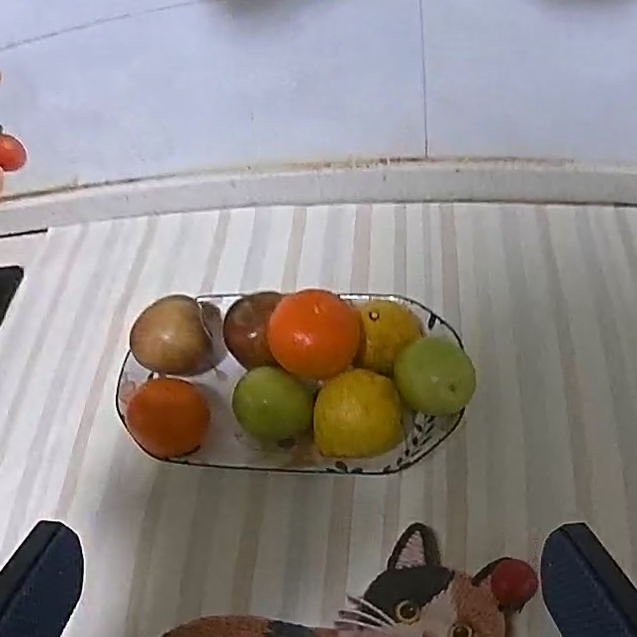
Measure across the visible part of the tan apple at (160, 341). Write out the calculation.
True span ≈ 6.6 cm
Opposite edges: (130, 351), (207, 327)
Apparent span = sqrt((207 - 130)^2 + (351 - 327)^2) = 81 px
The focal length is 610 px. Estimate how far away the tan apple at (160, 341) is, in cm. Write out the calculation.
Depth = focal length * true span / apparent span = 610 * 6.6 / 81 = 49.7 cm
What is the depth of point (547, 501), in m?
0.414
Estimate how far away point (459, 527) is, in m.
0.415
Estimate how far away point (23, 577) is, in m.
0.091
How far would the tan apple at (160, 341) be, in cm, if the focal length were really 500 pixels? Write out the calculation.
Depth = focal length * true span / apparent span = 500 * 6.6 / 81 = 40.7 cm
